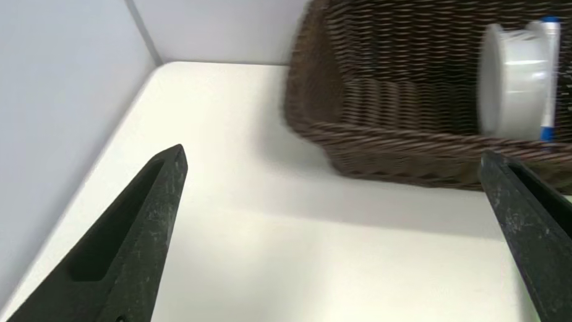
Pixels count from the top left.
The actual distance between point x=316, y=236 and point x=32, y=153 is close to 269 mm.
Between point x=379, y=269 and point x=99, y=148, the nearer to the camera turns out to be point x=379, y=269.
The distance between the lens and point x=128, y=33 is 483 mm.
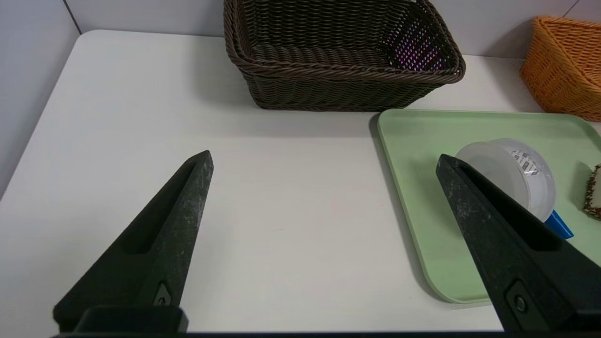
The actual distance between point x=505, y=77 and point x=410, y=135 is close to 291 mm.
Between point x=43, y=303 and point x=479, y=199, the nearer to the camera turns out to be point x=479, y=199.
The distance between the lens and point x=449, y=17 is 512 mm.
